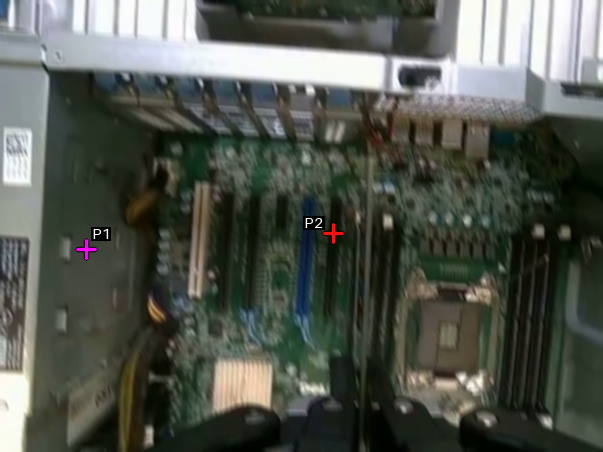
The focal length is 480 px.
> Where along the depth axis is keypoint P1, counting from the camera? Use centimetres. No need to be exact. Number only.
28
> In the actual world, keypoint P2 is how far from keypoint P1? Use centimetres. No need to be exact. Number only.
17
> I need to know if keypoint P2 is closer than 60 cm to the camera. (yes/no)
Yes
